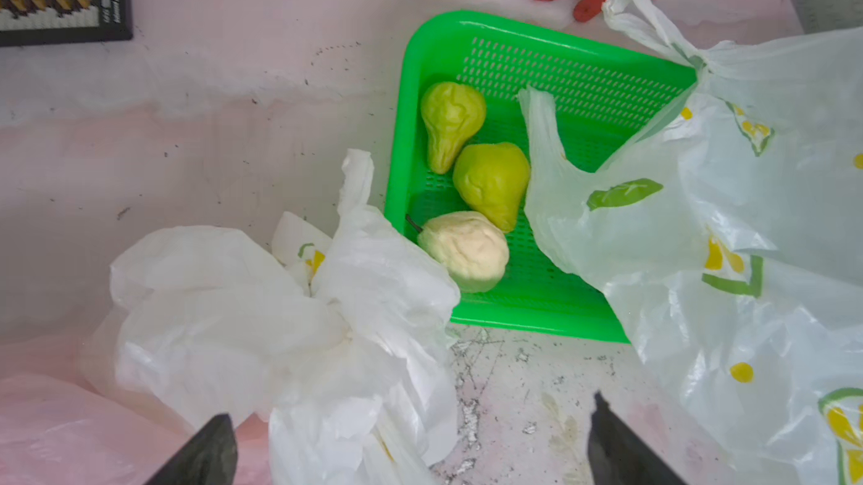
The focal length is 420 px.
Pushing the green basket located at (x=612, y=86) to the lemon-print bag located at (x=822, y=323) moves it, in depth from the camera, closer
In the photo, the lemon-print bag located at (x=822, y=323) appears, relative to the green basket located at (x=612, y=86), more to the right.
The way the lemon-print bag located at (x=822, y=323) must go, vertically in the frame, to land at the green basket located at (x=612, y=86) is up.
